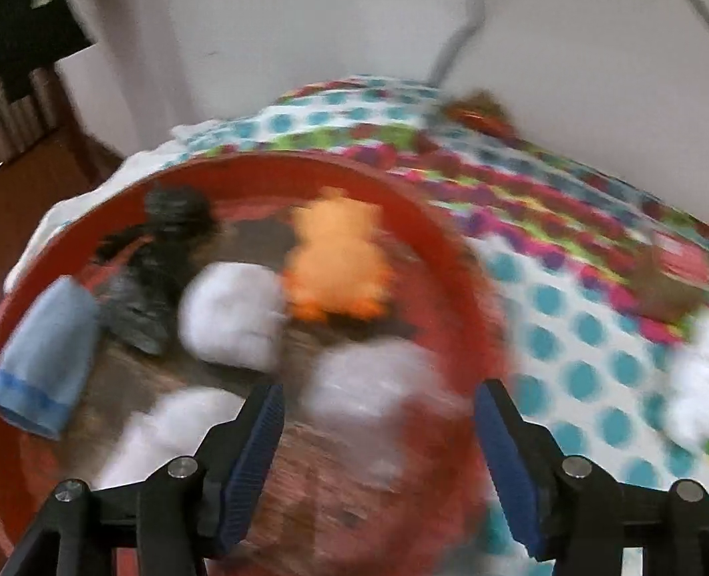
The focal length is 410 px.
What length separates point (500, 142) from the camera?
365 mm

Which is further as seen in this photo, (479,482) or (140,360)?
(140,360)

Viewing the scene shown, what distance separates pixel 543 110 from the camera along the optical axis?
342 millimetres

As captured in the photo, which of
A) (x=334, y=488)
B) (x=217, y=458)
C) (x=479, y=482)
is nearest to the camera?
(x=217, y=458)

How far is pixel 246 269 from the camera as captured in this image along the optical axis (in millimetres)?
218

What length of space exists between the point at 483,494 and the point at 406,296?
0.444ft

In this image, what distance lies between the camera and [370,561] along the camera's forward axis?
0.509 ft

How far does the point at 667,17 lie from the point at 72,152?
122.1 centimetres

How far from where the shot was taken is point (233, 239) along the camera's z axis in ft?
0.963

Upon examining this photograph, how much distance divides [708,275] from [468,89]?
29.7 cm

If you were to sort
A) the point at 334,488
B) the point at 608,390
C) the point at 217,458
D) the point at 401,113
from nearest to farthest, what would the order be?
1. the point at 217,458
2. the point at 334,488
3. the point at 608,390
4. the point at 401,113

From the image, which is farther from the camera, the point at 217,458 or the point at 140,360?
the point at 140,360

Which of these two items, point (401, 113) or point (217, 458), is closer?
point (217, 458)

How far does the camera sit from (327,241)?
22.9 centimetres

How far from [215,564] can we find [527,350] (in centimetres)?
20.5

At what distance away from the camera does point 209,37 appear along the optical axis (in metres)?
0.597

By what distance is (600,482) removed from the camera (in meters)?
0.065

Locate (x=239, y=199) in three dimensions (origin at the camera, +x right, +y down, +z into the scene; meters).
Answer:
(-0.093, -0.071, 0.318)

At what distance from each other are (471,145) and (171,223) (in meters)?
0.269

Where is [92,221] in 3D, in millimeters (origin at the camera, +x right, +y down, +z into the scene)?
(-208, -51, 274)

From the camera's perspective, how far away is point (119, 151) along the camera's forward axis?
4.489ft

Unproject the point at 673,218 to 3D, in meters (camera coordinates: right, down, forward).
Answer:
(0.290, -0.063, 0.288)

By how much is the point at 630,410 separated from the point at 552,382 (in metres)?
0.054
